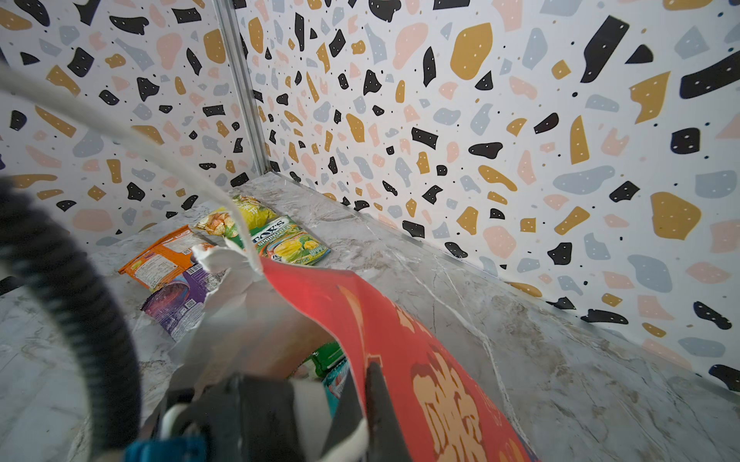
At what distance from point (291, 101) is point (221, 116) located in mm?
213

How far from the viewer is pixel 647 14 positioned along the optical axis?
0.26 meters

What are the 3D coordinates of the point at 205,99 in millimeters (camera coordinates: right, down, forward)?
(-396, -304, 647)

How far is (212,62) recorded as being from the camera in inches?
24.86

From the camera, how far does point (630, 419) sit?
12.35 inches

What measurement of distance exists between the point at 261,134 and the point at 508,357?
0.78 meters

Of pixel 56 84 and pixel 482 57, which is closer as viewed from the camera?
pixel 482 57

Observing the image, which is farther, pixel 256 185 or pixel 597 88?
pixel 256 185

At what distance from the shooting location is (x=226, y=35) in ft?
2.04

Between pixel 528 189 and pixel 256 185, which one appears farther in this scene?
pixel 256 185

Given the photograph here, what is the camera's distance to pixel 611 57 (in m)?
0.29

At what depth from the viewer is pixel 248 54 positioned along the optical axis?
25.47 inches

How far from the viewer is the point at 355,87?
50.6cm

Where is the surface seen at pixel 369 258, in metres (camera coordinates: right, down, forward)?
(0.011, 0.053, 0.517)

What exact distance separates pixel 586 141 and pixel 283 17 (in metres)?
0.58

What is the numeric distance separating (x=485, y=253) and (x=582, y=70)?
0.966 ft

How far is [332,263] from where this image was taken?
0.51m
